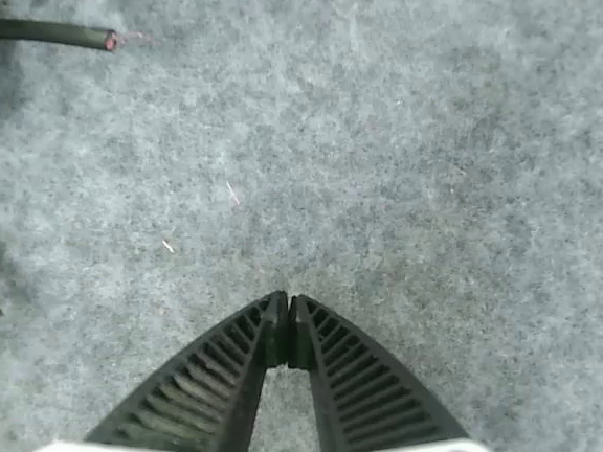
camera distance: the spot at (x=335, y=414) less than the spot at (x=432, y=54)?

yes

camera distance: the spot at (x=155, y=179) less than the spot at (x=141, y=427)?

no

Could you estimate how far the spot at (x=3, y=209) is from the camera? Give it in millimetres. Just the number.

138

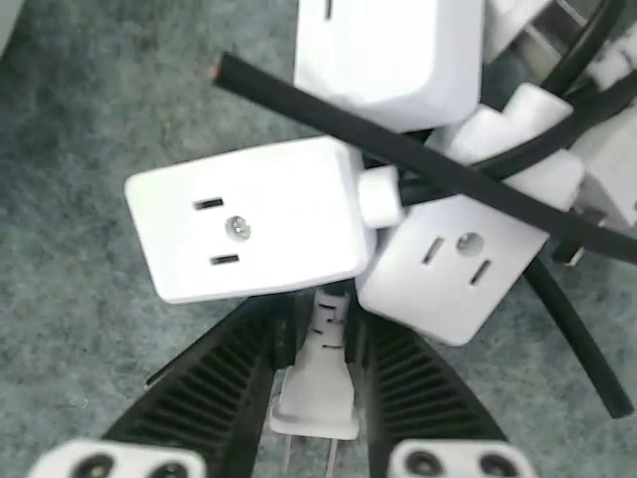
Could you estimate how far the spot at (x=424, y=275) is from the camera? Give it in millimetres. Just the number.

99

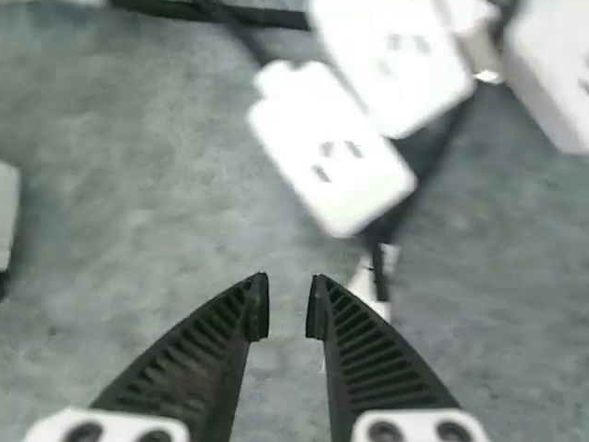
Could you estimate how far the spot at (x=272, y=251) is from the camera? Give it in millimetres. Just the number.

158

